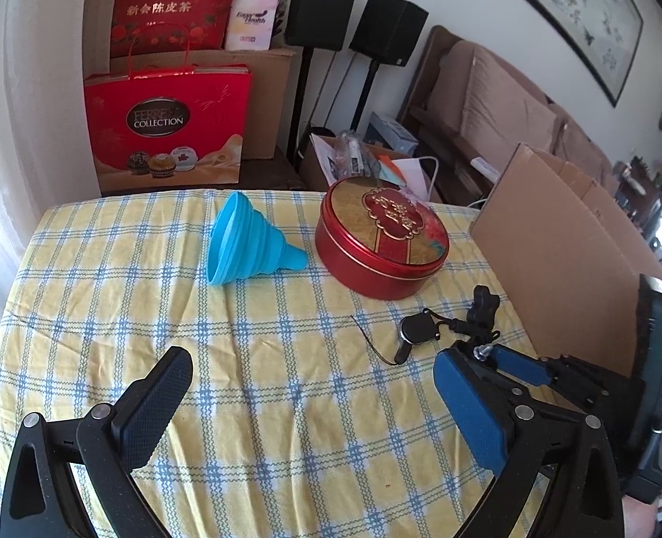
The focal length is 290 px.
| the spot at (72, 266) distance from viewpoint | 166 mm |
| depth at the spot at (201, 464) | 122 mm |
| the checked tablecloth at (267, 434) distance to camera | 146 mm |
| estimated depth of the spot at (454, 199) | 714 mm |
